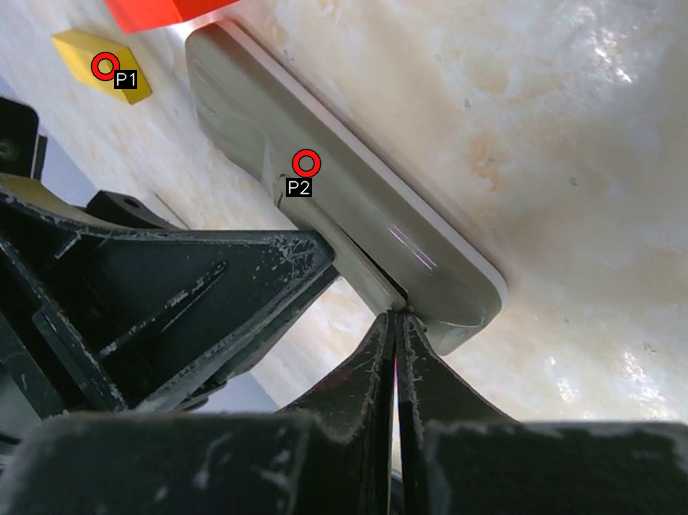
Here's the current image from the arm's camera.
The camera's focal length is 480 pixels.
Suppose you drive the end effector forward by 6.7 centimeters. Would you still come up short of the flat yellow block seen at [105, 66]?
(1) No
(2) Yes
2
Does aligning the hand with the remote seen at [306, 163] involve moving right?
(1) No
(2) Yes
1
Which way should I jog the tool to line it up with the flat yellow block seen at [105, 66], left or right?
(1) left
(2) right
1
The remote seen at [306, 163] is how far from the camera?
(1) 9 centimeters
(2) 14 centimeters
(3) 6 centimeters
2
